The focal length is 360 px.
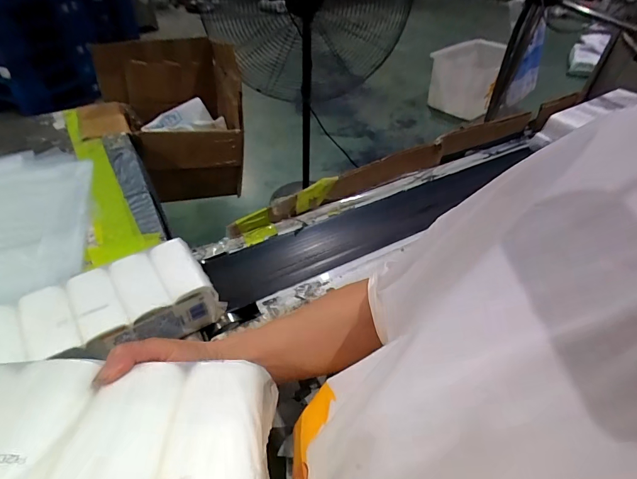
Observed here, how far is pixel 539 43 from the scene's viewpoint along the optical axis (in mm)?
1428

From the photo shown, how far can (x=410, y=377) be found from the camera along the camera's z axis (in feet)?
0.58

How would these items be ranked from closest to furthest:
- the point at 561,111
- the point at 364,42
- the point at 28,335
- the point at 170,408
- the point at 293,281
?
the point at 170,408, the point at 28,335, the point at 293,281, the point at 561,111, the point at 364,42

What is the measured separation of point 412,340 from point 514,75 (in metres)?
1.59

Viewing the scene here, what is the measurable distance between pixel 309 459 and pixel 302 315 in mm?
151

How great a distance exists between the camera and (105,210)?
30.98 inches

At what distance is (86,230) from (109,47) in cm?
67.8

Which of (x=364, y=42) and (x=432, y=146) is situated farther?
(x=364, y=42)

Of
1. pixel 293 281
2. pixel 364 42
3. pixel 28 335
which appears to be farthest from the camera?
pixel 364 42

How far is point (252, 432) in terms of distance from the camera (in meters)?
0.24

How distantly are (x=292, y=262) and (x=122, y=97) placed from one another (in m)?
1.04

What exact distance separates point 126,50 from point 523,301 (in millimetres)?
1327

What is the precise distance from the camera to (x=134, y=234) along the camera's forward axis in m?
0.76

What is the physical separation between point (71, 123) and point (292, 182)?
5.446 feet

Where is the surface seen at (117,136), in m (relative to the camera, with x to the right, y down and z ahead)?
(-0.580, -0.297, 1.040)

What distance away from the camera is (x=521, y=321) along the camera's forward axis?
0.16 meters

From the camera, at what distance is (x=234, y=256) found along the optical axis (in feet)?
2.32

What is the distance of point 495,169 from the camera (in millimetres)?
1050

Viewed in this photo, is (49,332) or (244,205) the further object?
(244,205)

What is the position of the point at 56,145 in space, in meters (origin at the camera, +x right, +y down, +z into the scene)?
(-0.729, -0.262, 0.996)

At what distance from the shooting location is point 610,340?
13.6 centimetres

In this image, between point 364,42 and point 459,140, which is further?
point 364,42

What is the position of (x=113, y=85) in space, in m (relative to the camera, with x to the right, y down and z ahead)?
(-0.700, -0.522, 1.231)
